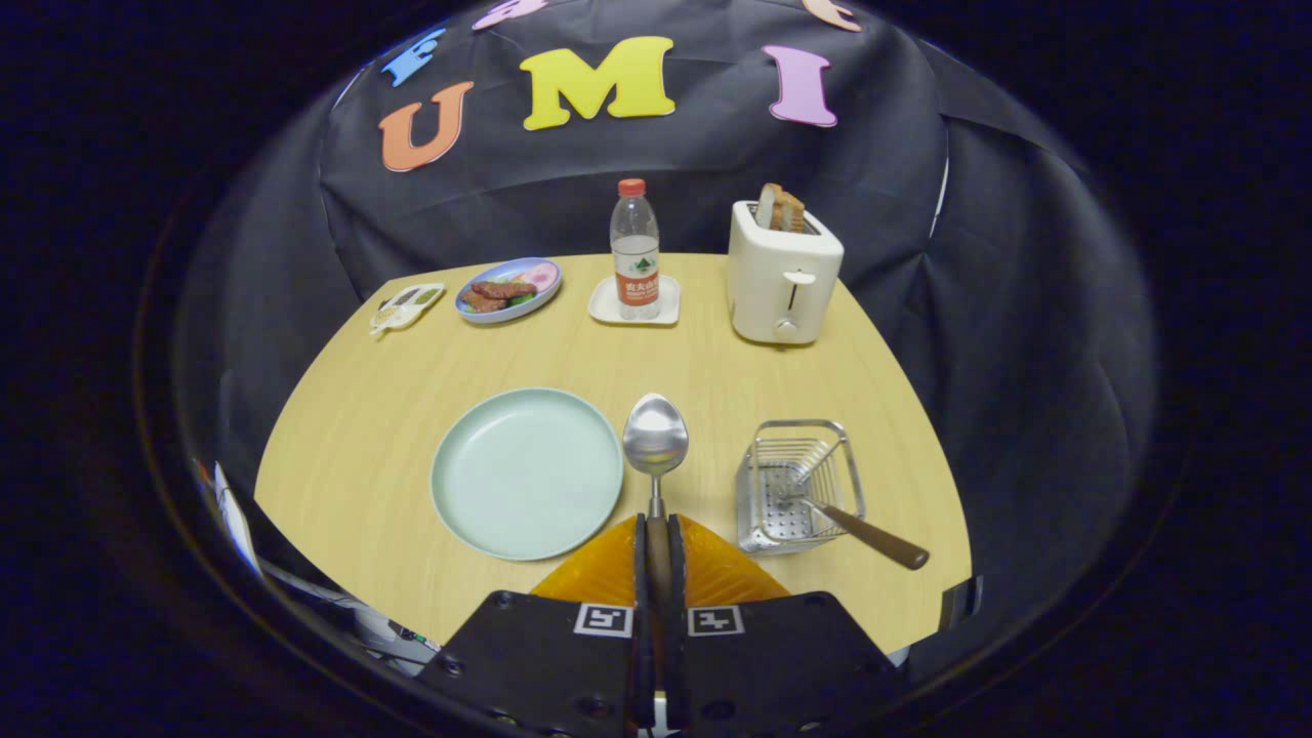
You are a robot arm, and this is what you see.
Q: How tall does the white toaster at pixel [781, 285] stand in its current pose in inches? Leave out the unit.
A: 6.8
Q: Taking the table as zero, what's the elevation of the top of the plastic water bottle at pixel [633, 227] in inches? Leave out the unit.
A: 9.1
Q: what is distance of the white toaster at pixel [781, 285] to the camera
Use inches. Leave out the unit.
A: 14.1
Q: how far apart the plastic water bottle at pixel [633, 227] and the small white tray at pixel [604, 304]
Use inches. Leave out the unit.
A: 7.1
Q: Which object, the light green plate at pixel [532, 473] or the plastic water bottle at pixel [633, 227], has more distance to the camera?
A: plastic water bottle
